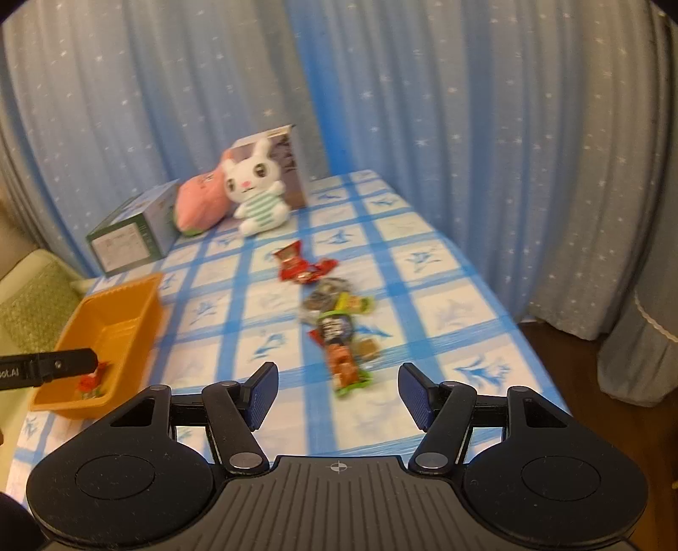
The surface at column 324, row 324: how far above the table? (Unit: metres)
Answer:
0.018 m.
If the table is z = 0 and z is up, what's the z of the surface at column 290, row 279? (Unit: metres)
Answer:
0.000 m.
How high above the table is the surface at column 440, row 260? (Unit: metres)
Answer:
0.000 m.
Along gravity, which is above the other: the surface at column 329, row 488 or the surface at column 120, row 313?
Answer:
The surface at column 329, row 488.
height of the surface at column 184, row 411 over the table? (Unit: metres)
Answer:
0.215 m.
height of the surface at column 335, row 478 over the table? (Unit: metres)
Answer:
0.224 m.
